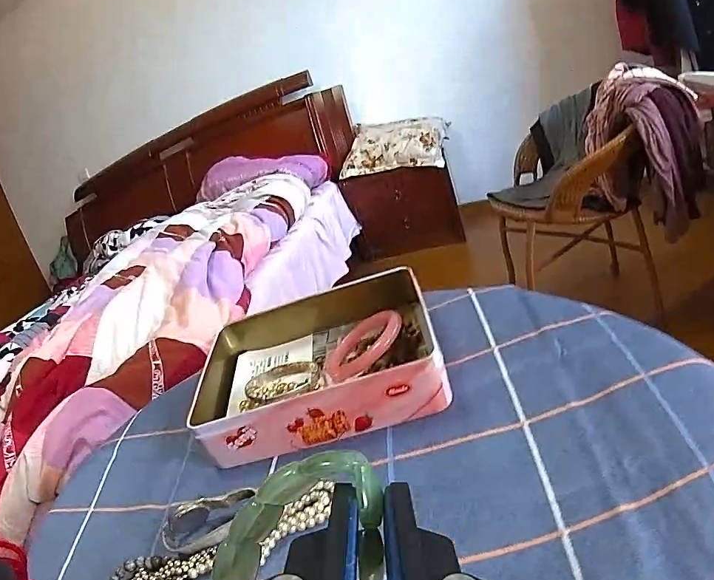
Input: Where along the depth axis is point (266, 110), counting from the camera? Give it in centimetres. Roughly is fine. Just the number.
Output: 227
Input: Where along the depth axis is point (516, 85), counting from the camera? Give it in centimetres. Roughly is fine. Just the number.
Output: 213
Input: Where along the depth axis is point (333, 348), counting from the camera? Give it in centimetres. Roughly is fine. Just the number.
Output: 42
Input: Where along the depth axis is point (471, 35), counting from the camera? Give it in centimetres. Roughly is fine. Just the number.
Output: 206
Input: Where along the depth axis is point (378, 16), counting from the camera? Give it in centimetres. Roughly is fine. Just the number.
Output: 210
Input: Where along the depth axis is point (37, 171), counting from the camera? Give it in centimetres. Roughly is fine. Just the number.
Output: 272
